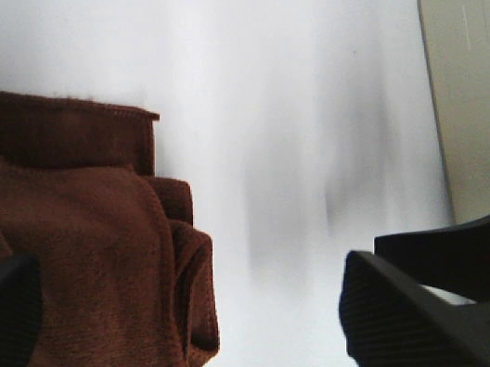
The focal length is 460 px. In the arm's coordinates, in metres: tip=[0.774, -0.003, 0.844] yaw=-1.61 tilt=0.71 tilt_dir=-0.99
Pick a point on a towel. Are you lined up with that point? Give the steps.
Towel: at (64, 242)
Going straight down, the gripper lands at: (94, 252)
Gap right in the image ≈ -0.010 m
Gap up in the image ≈ 0.005 m
Image right, in the arm's axes = (cos(yaw), sin(yaw)) = (cos(-1.61), sin(-1.61)) = (-0.039, -0.999)
Image up, in the arm's axes = (-sin(yaw), cos(yaw)) = (0.999, -0.039)
Move = gap right × image right + gap up × image up = -0.010 × (-0.039, -0.999) + 0.005 × (0.999, -0.039) = (0.005, 0.010) m
Target = tip + move = (0.774, -0.003) + (0.005, 0.010) = (0.779, 0.007) m
Length of the move = √(0.005² + 0.010²) = 0.011 m
Lined up (within 0.02 m)? 0.011 < 0.02, so yes
